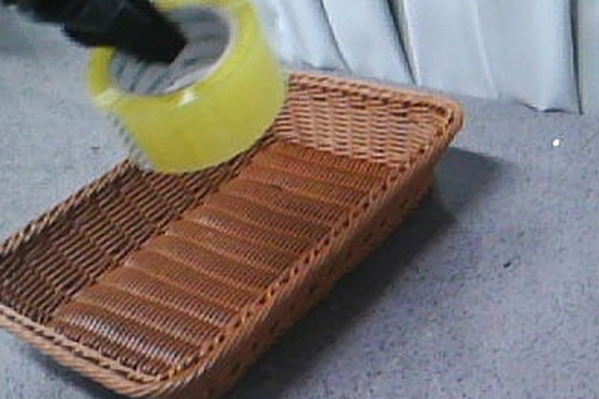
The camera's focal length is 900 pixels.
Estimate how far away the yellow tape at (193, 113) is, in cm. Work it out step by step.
Real size ≈ 10.0 cm
Opposite edges: (123, 130), (261, 33)
Apparent size = √((261 - 123)² + (130 - 33)²) = 169 px
Distance from the camera = focal length · real size / apparent size = 900 · 10.0 / 169 = 53.3 cm
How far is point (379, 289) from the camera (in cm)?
65.5
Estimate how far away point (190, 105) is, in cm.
51.7
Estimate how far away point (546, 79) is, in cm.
78.0
